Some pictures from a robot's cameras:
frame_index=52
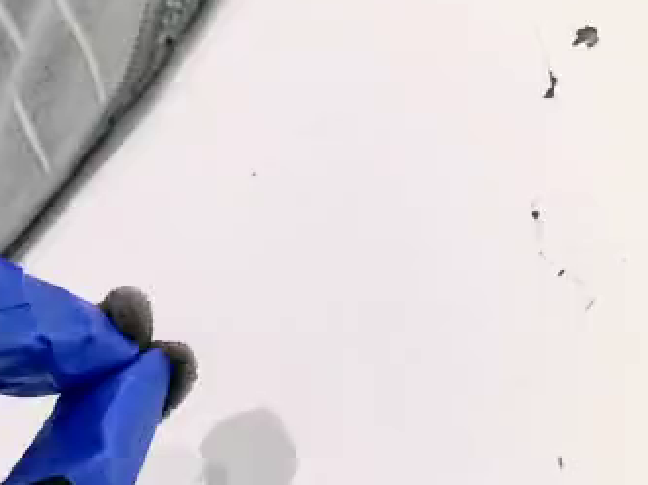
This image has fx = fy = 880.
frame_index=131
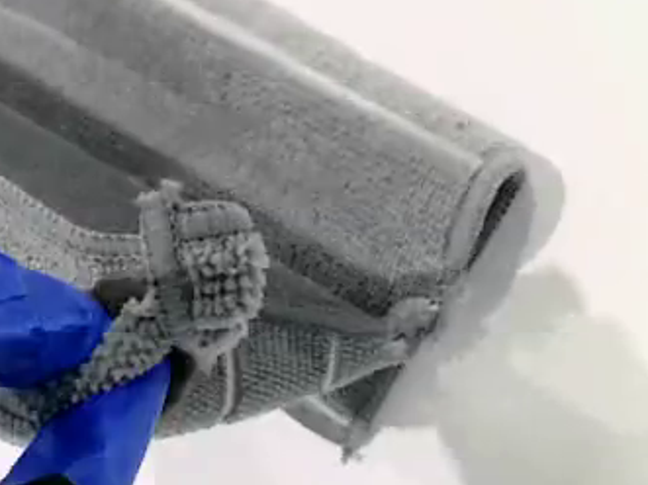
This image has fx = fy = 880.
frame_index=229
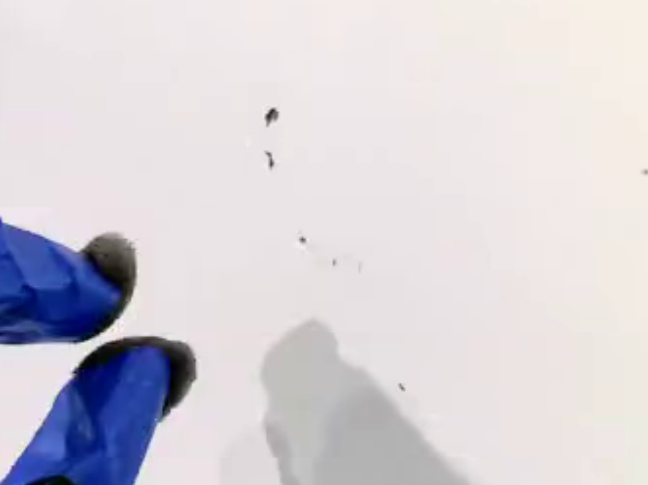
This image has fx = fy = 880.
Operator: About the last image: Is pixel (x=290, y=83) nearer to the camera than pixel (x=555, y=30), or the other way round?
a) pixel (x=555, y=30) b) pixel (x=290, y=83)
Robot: a
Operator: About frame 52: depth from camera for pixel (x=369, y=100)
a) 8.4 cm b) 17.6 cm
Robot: b
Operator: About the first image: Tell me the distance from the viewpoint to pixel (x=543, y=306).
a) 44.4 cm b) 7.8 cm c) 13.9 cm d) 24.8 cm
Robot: c
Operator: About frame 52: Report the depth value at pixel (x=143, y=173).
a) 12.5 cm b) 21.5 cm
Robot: b
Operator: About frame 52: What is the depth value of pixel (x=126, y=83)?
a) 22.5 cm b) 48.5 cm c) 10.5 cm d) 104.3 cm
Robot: a
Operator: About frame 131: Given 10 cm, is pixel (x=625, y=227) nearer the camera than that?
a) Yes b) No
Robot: b
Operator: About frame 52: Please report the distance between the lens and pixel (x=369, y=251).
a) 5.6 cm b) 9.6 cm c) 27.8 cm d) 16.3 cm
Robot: d
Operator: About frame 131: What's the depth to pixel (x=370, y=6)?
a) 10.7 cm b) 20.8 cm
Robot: b
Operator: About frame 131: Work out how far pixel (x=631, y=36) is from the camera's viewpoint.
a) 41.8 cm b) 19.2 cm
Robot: b
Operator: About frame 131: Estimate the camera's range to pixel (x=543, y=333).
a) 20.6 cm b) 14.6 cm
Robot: a
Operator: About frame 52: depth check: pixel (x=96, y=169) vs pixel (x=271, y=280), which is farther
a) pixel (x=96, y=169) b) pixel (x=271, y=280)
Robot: a
